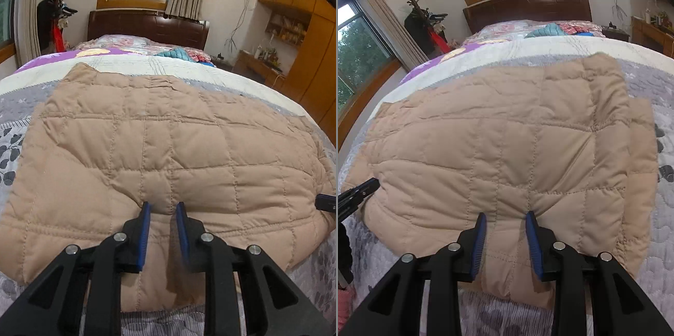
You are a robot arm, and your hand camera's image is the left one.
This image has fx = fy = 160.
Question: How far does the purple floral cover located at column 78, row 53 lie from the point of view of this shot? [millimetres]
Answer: Looks like 577 mm.

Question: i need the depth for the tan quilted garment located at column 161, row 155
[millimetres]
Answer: Looks like 146 mm.

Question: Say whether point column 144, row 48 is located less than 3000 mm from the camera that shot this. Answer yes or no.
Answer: yes

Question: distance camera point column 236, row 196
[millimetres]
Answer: Its depth is about 138 mm.

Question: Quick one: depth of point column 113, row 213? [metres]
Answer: 0.114 m.

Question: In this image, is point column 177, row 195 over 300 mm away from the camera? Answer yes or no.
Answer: no

